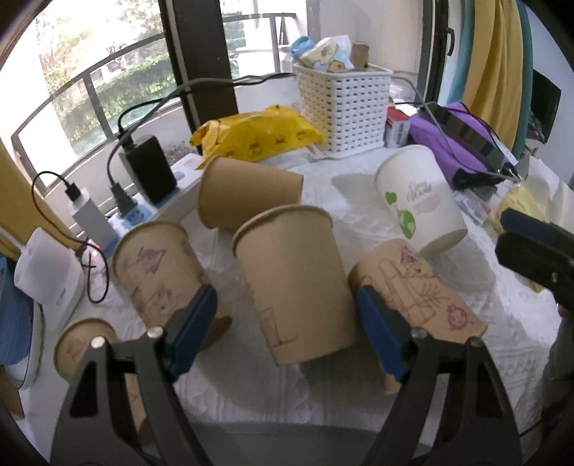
Operator: Width across the brown paper cup at (286, 251), please. Give it in inches.
Robot: ~2.1 inches
